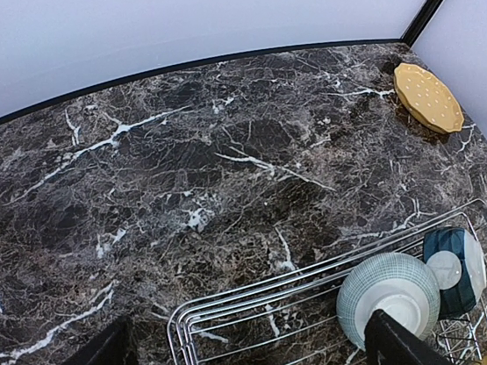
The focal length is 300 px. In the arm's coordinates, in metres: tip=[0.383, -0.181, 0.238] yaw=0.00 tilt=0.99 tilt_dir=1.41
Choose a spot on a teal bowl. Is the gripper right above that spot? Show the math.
Teal bowl: at (391, 282)
Spot straight below the gripper: (202, 337)
Gap right in the picture ≈ 0.157 m
Gap up in the picture ≈ 0.037 m
Picture right, in the arm's axes = (cos(yaw), sin(yaw)) = (cos(0.00), sin(0.00)) = (1.000, 0.000)
Picture up, in the arm's axes = (-sin(yaw), cos(yaw)) = (0.000, 1.000)
Move = gap right · picture right + gap up · picture up = 0.157 · (1.000, 0.000) + 0.037 · (0.000, 1.000) = (0.157, 0.037) m
Goal = tip + move = (0.383, -0.181) + (0.157, 0.037) = (0.540, -0.144) m
Distance to move = √(0.157² + 0.037²) = 0.161 m
Lined up (within 0.02 m)? 0.161 ≥ 0.02, so no
